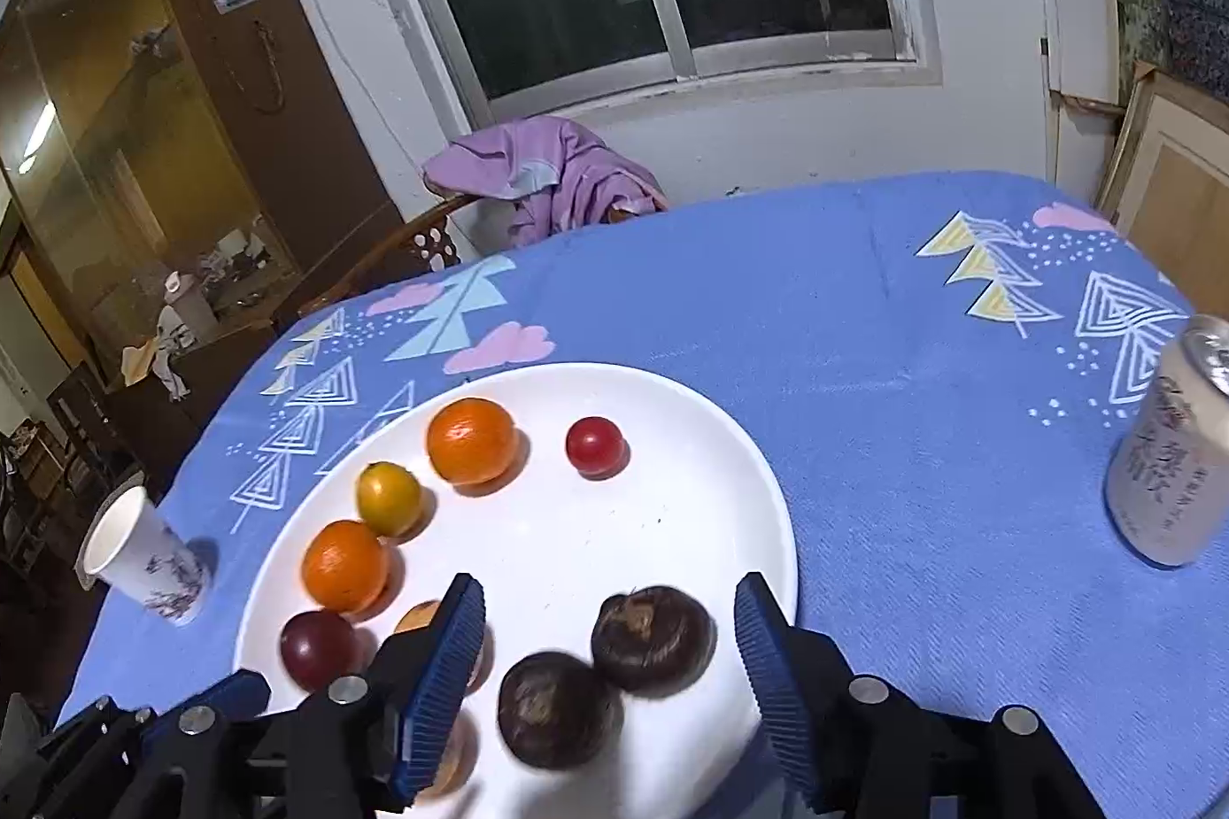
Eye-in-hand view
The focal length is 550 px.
Query: Picture-wise, does getting the dark wrinkled fruit at (556, 707) to the plate at (694, 512) require moving it down or up?
Result: up
Query: depth relative to the camera, the dark wrinkled fruit at (556, 707) vs the red tomato at (596, 447): farther or closer?
Result: closer
Query: Quick check: is the red tomato at (596, 447) more than 0.04 meters wide? Answer yes or no.
Result: no
